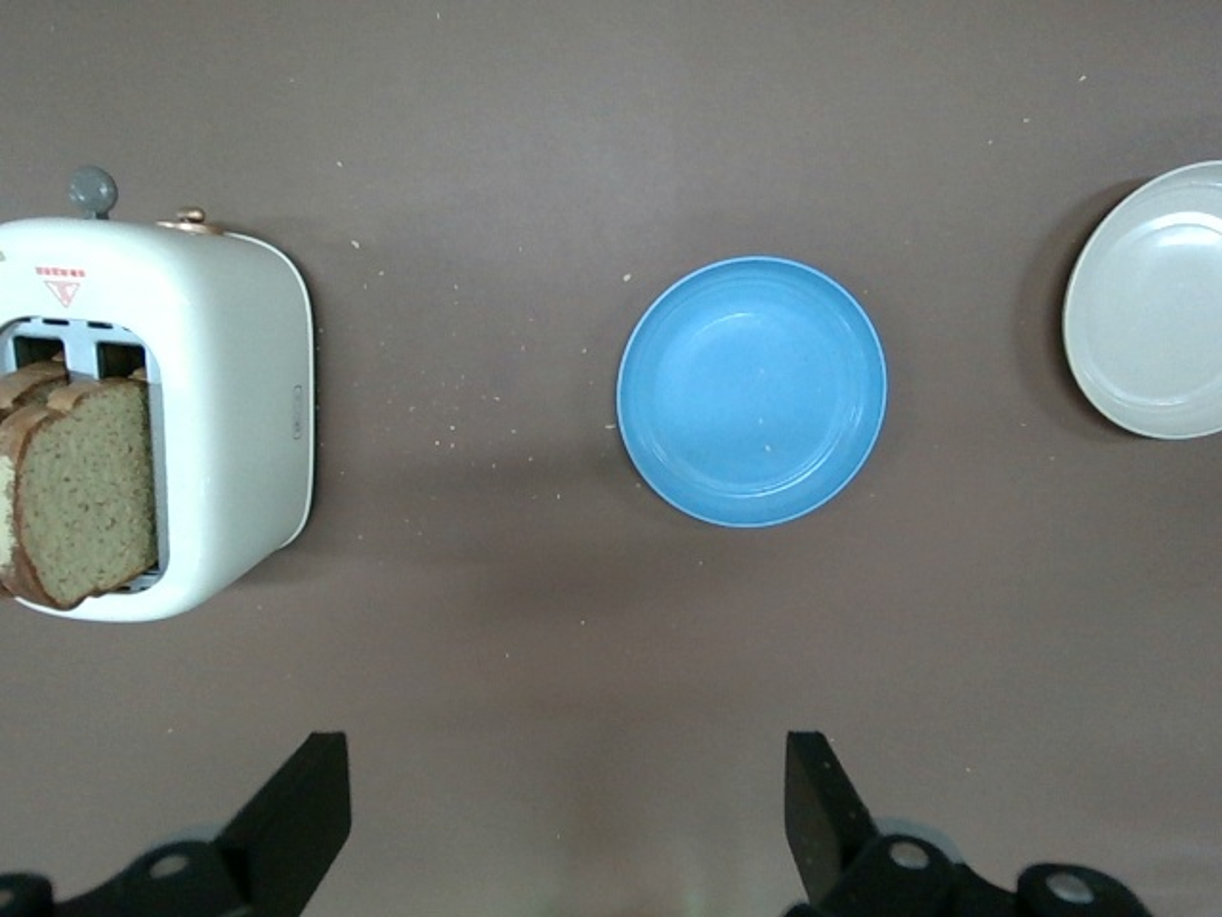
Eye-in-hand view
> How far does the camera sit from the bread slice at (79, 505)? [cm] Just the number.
36.4
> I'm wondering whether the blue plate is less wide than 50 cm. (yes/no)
yes
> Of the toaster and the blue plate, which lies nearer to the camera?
toaster
